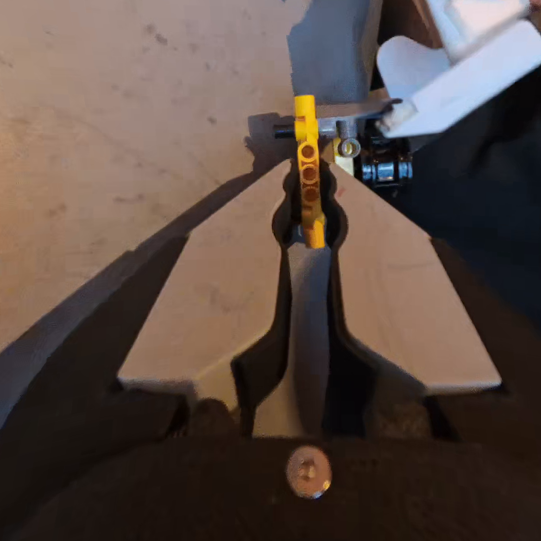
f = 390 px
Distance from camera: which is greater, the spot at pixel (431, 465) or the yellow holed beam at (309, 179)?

The yellow holed beam at (309, 179)

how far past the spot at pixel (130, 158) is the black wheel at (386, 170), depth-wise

4 cm

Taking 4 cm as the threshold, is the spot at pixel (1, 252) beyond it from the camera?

Yep

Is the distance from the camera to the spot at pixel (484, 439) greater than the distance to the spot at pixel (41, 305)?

Nope

